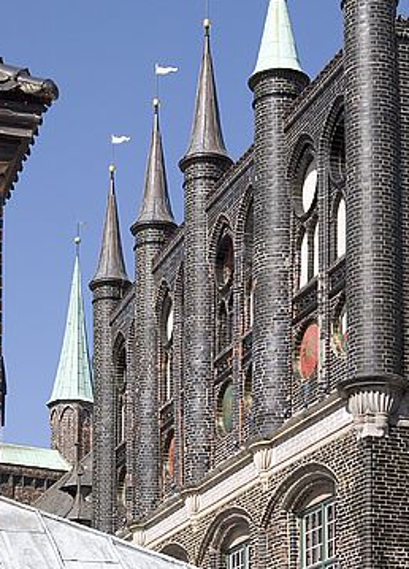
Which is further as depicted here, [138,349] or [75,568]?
[138,349]

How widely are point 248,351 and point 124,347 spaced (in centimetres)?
1120

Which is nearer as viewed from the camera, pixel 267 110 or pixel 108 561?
pixel 108 561

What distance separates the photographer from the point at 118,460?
5154 cm

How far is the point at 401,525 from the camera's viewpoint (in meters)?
33.5

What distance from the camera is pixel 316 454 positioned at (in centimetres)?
3588

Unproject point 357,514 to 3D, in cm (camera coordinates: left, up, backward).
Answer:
(-251, -377, -3361)

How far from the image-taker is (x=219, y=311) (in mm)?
43399

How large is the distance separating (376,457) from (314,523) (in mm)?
3224

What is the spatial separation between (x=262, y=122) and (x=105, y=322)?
1475 centimetres

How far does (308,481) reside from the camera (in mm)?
36365

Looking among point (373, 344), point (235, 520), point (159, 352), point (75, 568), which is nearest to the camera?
point (75, 568)

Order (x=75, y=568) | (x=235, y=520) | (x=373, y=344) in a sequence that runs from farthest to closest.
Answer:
1. (x=235, y=520)
2. (x=373, y=344)
3. (x=75, y=568)

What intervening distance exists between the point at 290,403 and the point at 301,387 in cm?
44

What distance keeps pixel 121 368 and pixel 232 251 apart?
10.2 m

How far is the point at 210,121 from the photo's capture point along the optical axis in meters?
45.6

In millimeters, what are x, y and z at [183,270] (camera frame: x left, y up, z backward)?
(481, 321, -45960)

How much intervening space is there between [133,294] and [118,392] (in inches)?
119

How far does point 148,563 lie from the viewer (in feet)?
40.8

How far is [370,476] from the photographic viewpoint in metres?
33.4

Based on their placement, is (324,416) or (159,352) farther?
(159,352)

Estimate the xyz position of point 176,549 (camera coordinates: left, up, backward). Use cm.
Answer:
(59, -569, -4409)

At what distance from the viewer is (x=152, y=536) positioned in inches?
1820
